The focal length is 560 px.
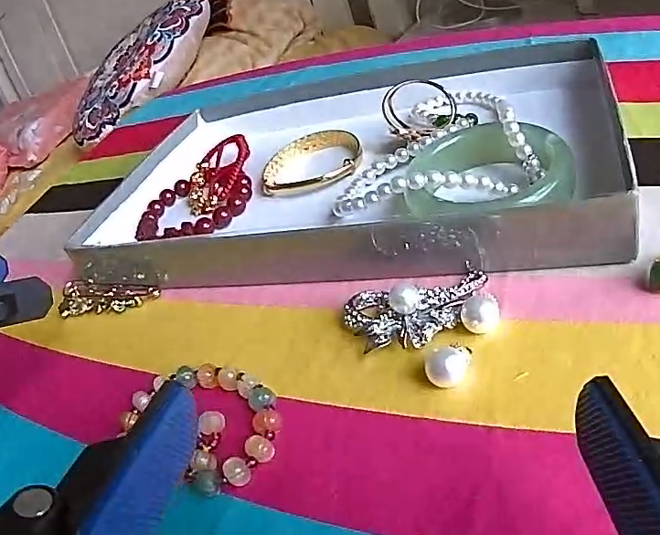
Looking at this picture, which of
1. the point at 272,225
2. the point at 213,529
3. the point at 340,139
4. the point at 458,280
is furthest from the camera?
the point at 340,139

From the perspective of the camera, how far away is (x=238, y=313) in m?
0.253

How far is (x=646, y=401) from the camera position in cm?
14.9

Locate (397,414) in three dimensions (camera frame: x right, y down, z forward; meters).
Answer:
(0.022, 0.049, 0.181)

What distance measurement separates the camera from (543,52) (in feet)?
1.001

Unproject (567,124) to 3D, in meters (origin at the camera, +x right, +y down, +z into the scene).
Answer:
(0.127, -0.077, 0.279)

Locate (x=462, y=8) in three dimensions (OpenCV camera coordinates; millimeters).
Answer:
(242, -489, 964)

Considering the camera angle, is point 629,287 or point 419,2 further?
point 419,2

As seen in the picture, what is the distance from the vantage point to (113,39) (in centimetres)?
141.7

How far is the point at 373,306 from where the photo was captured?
0.716 ft

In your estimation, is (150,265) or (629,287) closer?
(629,287)

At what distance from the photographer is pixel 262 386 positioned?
208mm

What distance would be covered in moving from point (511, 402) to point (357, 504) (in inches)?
2.28

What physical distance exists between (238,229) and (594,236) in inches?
7.36

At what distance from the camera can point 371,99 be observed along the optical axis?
1.187 feet

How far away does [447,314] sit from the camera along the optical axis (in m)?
0.199

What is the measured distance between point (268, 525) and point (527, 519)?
0.260ft

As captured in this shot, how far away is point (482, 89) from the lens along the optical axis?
0.330 meters

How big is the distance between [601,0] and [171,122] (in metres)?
0.795

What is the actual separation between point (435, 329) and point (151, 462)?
12.5 centimetres

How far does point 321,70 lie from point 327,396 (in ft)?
1.215

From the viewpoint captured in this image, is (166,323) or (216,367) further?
(166,323)

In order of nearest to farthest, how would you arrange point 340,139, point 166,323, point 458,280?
point 458,280 < point 166,323 < point 340,139
